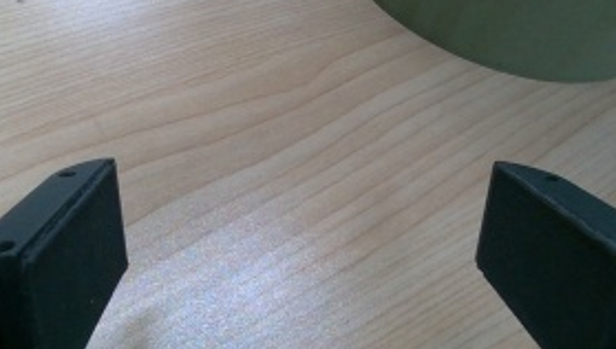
Find the distance between the surface at [96, 85] and the camera. In centimeters, please. Leave out the unit.

16.2

Next, the distance between the surface at [190, 144] and the surface at [438, 20]. In centimeters, please. Leave out the unit.

11.3

Work out which of the surface at [360, 20] and the surface at [418, 288] is closer to the camera.

surface at [418, 288]

Identify the one closer to the camera: the surface at [438, 20] or the surface at [190, 144].

surface at [190, 144]

The surface at [396, 199] — depth in centimeters? Leave out the unit.

15.7

what depth is the surface at [599, 195] at
In centimeters, please. Leave out the unit.

17.4

What's the 3D distance the surface at [396, 199] to the surface at [96, 85] in centimeters? Leave out the unit.

10.9

